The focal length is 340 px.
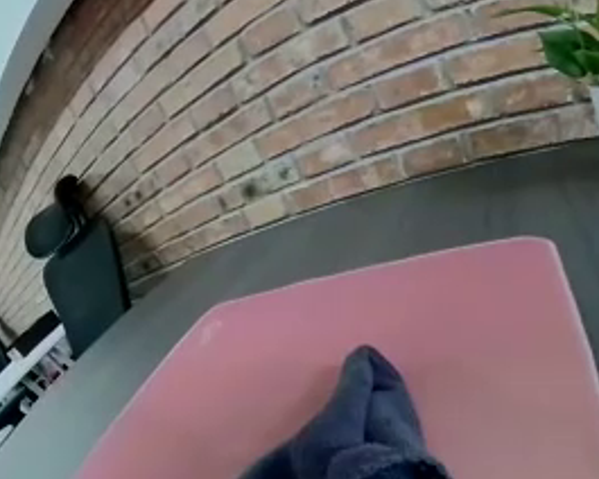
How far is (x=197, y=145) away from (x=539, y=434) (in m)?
0.789

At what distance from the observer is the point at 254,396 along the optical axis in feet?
0.758

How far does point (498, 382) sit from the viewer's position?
0.455 ft

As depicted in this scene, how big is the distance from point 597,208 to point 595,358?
0.192 m

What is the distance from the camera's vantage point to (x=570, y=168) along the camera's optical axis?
349 millimetres

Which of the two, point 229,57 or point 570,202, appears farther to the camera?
point 229,57

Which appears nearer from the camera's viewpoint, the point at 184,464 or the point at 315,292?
the point at 184,464

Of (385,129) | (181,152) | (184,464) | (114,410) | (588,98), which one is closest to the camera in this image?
(184,464)

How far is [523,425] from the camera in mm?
110

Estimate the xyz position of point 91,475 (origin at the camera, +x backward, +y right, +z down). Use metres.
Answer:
(-0.243, -0.199, 0.192)

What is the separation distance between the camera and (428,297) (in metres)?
0.237

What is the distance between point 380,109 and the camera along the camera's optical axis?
1.847 ft

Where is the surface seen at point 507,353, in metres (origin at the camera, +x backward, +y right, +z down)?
(-0.153, 0.111, 0.057)

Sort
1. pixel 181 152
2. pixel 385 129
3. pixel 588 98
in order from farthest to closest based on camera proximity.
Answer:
pixel 181 152 > pixel 385 129 > pixel 588 98

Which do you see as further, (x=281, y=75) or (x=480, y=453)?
(x=281, y=75)

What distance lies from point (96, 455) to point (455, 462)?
32.8 cm

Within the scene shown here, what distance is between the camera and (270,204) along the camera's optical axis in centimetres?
75.0

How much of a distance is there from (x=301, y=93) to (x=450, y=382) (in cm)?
57.0

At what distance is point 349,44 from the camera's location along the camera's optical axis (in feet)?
1.776

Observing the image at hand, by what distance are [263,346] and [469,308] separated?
0.582 ft

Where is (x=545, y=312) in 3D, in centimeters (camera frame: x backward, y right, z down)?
(-16.4, 14.3, 3.6)

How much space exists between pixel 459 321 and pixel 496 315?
0.078 feet

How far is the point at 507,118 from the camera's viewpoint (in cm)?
47.0
